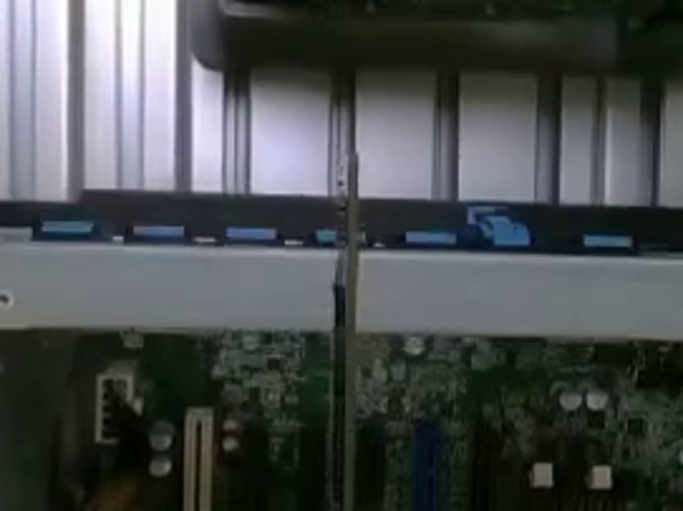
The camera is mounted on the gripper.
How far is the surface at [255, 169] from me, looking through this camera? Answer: 37.4 centimetres
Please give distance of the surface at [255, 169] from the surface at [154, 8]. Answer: 7.0 centimetres
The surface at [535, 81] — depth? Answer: 38.7 centimetres
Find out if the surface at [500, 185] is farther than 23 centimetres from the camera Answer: yes
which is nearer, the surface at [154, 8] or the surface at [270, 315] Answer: the surface at [270, 315]
